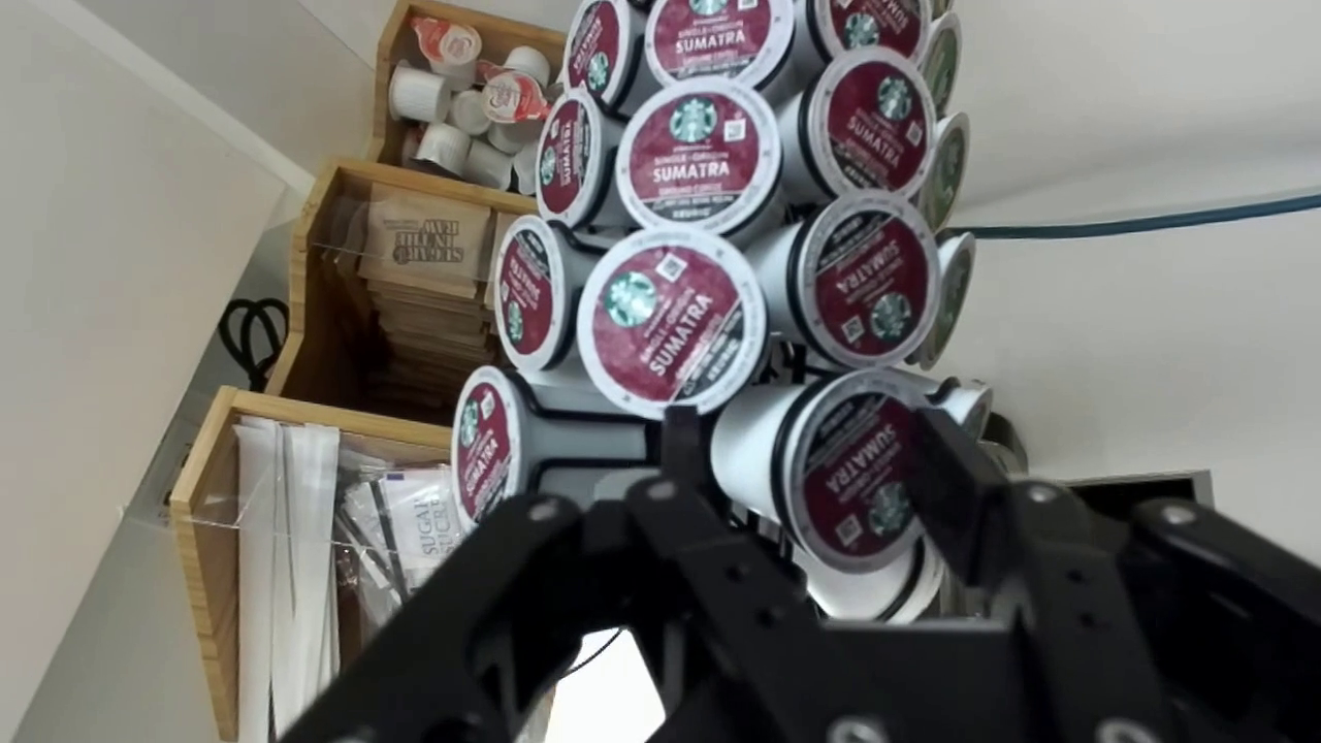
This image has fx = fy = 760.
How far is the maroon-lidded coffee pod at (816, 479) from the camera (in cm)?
17.7
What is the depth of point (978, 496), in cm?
13.2
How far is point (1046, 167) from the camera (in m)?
0.504
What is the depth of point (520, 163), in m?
0.491
